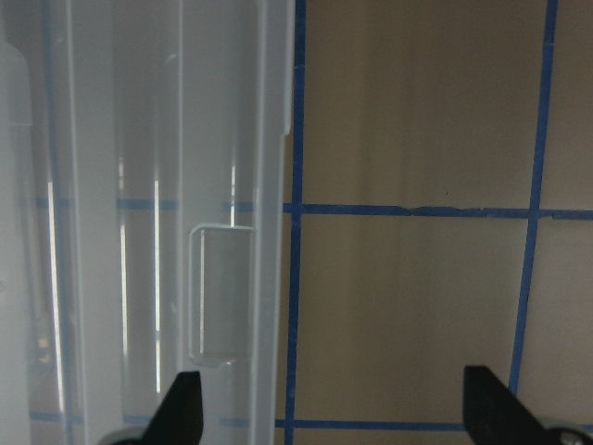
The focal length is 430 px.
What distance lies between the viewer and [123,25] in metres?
0.403

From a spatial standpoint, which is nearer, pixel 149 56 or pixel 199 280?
pixel 149 56

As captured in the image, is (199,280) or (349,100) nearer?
(349,100)

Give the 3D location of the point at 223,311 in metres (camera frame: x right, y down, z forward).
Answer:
(-0.078, 0.094, 0.451)

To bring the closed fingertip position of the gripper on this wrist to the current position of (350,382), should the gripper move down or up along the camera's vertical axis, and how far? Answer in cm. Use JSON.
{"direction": "down", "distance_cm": 11.4}

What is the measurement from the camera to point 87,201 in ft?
1.419

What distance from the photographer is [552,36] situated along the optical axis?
0.402 meters

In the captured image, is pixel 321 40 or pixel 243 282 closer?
pixel 321 40

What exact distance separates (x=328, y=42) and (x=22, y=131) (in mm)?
307

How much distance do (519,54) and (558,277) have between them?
8.92 inches

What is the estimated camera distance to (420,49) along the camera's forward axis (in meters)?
0.405

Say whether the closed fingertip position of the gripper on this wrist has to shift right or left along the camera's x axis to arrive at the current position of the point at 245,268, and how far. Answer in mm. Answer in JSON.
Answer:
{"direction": "left", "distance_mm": 67}

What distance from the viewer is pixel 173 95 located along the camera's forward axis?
1.358ft

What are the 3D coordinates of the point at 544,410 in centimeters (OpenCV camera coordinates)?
(26.9, 20.5, 46.8)

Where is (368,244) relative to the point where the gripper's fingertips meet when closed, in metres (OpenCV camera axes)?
(0.059, -0.036, 0.278)

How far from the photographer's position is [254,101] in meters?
0.414

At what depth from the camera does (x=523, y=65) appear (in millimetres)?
407

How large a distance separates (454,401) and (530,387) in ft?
0.272

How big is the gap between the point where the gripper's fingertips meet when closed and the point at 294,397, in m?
0.335

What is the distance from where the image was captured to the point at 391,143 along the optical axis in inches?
16.54

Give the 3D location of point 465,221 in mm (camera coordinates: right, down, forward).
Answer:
(168, -1, 433)

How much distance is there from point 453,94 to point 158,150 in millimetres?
290

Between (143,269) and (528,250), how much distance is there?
1.294ft

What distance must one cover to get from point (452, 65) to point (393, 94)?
6.1 cm

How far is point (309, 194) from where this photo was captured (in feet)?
1.409
